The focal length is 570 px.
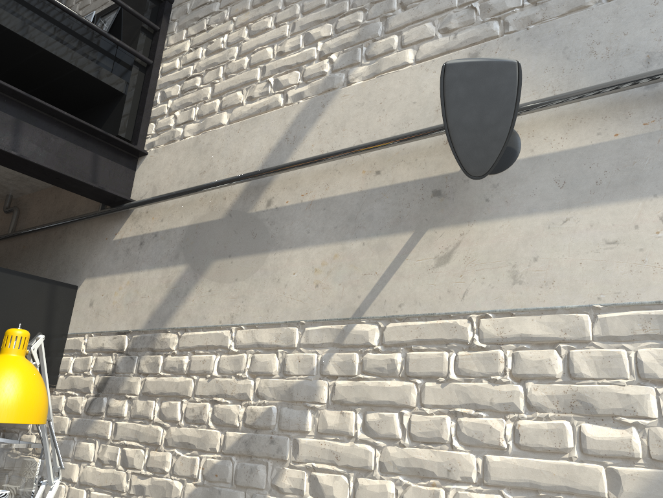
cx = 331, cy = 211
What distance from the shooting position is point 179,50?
8.58 ft

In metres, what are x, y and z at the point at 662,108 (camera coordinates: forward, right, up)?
(1.31, 0.76, 0.24)

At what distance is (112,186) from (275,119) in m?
0.81

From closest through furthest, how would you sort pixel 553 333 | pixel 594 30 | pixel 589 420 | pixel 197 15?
pixel 589 420
pixel 553 333
pixel 594 30
pixel 197 15

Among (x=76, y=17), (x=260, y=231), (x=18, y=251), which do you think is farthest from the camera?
(x=18, y=251)

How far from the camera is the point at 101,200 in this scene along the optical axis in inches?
93.9

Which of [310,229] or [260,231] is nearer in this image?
[310,229]

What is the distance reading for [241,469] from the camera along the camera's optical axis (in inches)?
65.5

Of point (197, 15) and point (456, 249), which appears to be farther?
point (197, 15)

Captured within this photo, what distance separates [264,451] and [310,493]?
19 centimetres

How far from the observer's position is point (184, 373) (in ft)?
6.36

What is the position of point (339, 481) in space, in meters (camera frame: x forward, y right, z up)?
(1.48, 0.02, -0.69)

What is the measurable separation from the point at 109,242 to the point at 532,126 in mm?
1782

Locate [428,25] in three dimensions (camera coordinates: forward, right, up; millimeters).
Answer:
(1800, 304, 584)

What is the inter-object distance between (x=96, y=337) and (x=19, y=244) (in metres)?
0.96

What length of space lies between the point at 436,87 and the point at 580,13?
0.42 m

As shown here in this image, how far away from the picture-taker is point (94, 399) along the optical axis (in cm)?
216

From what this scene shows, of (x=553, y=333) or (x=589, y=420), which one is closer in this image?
(x=589, y=420)

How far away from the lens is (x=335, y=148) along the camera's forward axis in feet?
6.10

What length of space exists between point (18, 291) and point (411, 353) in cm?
164

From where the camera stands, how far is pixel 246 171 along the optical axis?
2076mm

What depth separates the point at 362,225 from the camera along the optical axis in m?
1.69

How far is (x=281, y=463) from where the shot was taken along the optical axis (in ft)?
5.27
